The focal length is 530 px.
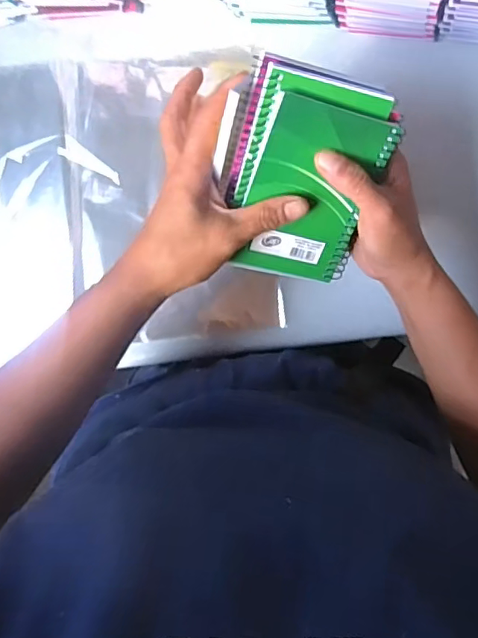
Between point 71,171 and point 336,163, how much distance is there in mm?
273

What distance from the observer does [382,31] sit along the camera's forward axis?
1.393 ft

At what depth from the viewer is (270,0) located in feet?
1.35

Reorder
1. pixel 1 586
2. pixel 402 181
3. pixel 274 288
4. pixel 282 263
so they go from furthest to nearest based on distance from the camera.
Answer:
pixel 274 288 > pixel 282 263 > pixel 402 181 > pixel 1 586

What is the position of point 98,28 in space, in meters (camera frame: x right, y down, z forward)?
(-0.133, -0.275, 0.471)

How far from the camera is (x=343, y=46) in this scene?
44.4 cm

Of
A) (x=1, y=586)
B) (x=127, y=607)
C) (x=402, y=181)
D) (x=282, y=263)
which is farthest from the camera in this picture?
(x=282, y=263)

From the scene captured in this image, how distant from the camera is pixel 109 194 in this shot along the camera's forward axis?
19.17 inches

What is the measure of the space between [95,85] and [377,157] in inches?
11.64

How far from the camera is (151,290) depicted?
0.35m

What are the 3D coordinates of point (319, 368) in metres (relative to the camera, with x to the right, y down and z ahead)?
(0.066, 0.035, 0.432)

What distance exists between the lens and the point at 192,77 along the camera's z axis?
0.36 meters

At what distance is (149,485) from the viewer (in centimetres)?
27.6

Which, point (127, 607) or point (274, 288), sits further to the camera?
point (274, 288)

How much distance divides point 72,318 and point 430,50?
0.37 metres

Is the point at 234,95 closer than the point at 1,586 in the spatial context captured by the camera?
No

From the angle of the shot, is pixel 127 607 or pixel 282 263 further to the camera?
pixel 282 263

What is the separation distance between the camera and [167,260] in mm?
340

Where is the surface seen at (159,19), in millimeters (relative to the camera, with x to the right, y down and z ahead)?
(-77, -284, 463)

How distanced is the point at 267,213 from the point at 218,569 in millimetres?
190

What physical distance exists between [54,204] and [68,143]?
0.06 m

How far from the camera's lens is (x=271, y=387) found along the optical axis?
1.330 feet

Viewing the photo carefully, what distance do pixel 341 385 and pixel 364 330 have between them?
52 millimetres
